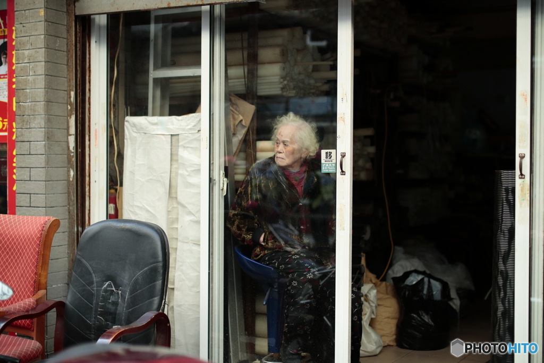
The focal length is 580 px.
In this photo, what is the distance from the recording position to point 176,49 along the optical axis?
13.4 ft

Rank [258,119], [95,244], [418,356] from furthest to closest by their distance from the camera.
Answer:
[418,356], [258,119], [95,244]

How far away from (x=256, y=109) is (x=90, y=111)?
1.34m

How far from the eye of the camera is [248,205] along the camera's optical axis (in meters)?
3.80

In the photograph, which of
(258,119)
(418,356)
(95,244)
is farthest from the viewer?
(418,356)

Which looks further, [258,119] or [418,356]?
[418,356]

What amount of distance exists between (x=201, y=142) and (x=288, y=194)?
704 mm

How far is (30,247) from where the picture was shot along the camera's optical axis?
3418mm

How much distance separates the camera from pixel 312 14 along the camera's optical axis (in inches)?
142

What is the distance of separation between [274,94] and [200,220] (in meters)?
0.97

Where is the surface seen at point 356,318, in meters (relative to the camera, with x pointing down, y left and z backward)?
(0.98, -0.60, -4.16)

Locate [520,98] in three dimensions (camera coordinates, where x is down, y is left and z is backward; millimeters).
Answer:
(-441, -1321, -3104)

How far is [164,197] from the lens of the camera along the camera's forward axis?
4.07 m

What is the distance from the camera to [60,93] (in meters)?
4.14

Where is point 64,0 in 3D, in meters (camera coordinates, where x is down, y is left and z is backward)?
(-1.29, 1.48, -4.16)

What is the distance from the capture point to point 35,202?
410cm

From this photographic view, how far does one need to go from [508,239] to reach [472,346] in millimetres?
1608

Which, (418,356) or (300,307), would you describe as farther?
(418,356)

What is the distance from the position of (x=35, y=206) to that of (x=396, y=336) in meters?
2.99

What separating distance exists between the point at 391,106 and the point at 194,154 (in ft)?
9.44

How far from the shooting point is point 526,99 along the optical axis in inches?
122

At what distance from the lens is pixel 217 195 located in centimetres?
386

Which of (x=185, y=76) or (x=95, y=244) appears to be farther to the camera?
(x=185, y=76)
